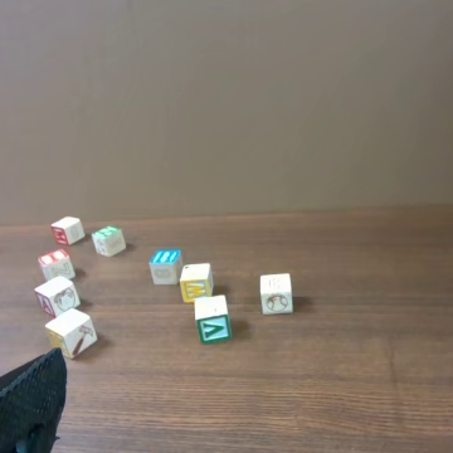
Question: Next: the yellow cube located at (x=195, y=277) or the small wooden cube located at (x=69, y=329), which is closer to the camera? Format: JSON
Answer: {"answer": "small wooden cube"}

